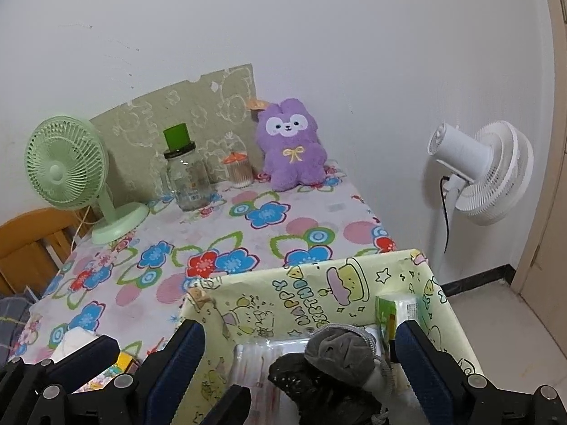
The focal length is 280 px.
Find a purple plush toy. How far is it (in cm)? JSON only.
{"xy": [290, 145], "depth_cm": 55.7}
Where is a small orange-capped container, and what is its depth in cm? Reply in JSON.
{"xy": [240, 170], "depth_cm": 61.9}
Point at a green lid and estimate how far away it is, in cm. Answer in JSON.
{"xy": [177, 137], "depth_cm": 50.6}
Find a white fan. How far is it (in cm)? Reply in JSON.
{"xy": [487, 174], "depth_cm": 54.8}
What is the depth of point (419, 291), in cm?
20.4
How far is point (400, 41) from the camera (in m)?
0.540
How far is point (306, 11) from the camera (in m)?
0.483
